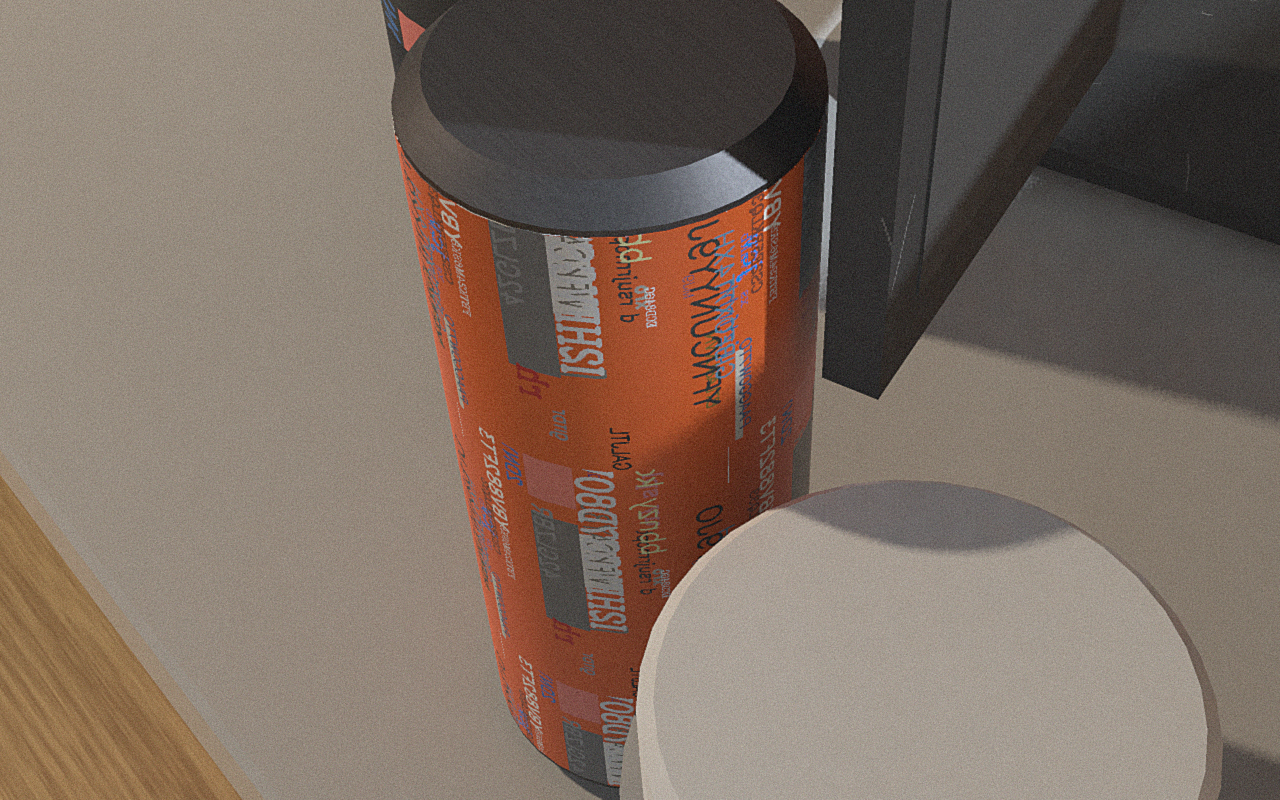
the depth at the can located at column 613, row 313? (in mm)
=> 196
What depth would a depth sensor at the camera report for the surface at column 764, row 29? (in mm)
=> 203
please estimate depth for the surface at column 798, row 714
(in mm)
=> 182
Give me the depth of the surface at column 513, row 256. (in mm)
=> 193
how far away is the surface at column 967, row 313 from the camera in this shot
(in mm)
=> 357
